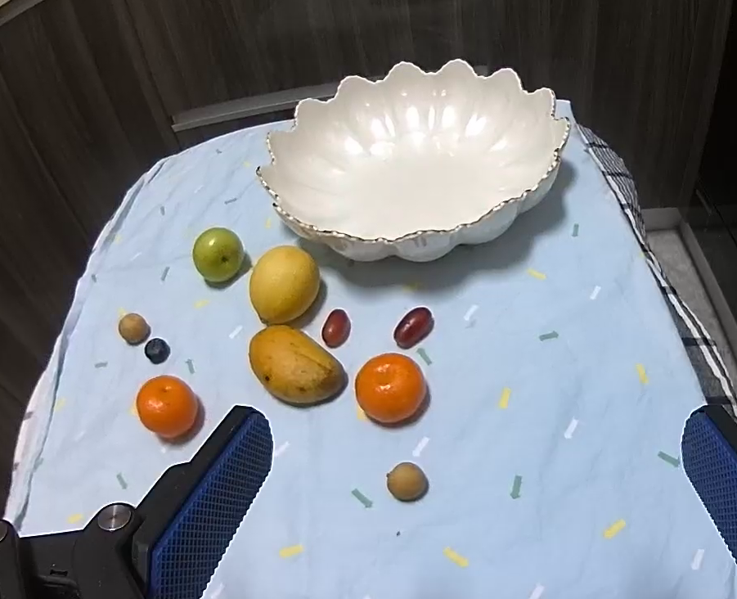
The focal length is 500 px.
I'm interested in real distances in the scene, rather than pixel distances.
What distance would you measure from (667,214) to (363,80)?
0.760 m

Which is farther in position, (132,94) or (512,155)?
(132,94)

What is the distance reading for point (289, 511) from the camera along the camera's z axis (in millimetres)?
305

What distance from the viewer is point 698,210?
0.820 metres

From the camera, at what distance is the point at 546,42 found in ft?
2.257

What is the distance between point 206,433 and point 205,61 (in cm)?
66.6

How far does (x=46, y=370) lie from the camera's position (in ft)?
1.407

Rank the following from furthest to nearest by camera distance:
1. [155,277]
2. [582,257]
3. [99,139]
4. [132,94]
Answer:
[99,139] → [132,94] → [155,277] → [582,257]

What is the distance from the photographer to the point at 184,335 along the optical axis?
1.390ft

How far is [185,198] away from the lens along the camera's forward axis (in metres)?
0.559

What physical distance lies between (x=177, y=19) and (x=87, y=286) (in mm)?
492

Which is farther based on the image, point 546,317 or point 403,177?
point 403,177

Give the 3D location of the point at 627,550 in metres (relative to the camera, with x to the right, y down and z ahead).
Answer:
(0.139, 0.148, 0.236)

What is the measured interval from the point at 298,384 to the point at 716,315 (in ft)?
2.789

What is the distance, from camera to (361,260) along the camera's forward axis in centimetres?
40.5

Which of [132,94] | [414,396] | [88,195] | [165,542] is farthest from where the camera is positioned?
[88,195]

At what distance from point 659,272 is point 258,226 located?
0.376 meters

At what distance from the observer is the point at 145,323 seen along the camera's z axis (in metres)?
0.429

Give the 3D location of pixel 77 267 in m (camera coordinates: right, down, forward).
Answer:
(-0.726, -0.061, 1.097)

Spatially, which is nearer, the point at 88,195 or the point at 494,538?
the point at 494,538

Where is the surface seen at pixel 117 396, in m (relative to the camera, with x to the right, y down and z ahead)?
(-0.220, 0.084, 0.394)

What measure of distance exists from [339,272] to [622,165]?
30.4cm

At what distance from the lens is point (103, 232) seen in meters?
0.549
